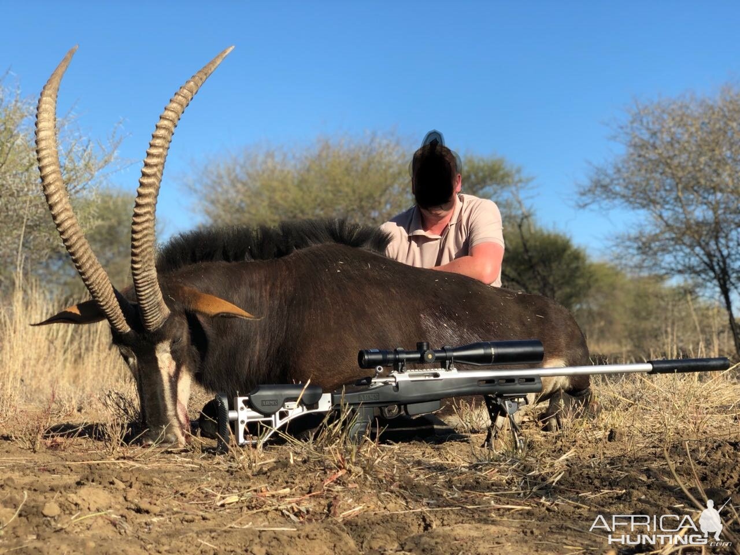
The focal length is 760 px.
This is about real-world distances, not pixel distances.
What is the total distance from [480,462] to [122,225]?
20.6 metres

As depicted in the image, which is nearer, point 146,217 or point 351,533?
point 351,533

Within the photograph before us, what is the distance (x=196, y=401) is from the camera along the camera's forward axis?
5.58 metres

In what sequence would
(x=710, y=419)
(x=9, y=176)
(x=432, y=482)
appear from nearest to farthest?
(x=432, y=482), (x=710, y=419), (x=9, y=176)

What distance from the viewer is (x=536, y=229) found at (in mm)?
21516

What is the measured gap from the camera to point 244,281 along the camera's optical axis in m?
4.85

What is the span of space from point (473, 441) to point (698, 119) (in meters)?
12.1

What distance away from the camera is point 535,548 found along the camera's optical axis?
2678mm

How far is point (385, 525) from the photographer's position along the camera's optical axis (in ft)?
9.48

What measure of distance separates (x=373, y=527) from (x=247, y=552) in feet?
1.59

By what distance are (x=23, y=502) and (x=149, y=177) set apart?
6.02 feet

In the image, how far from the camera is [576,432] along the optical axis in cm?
458

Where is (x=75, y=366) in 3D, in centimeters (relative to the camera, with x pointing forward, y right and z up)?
(920, -354, -107)

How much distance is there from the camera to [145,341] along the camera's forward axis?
169 inches

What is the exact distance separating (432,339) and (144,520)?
7.94 ft

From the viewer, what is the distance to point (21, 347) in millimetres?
8086

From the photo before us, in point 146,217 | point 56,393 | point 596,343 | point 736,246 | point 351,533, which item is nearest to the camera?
point 351,533

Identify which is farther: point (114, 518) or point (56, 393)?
point (56, 393)

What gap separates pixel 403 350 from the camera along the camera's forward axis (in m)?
3.88

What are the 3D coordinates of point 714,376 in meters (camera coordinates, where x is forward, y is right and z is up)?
(6.61, 2.98, -0.86)

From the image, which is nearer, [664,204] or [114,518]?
[114,518]

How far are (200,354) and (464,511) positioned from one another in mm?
2125

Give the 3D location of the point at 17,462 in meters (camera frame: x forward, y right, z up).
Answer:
(4.00, -1.85, -0.97)
